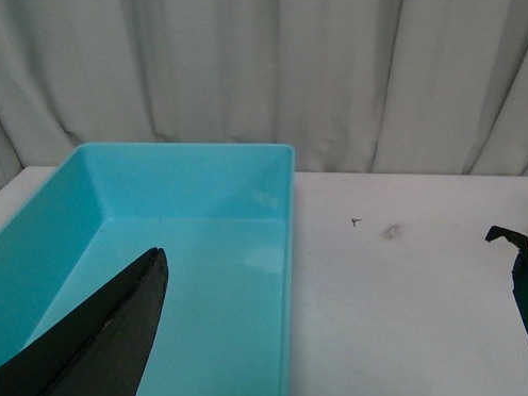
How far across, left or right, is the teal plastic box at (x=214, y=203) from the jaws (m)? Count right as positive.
-0.101
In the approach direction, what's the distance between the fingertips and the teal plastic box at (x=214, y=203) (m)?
0.332
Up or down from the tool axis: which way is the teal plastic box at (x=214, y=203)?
down
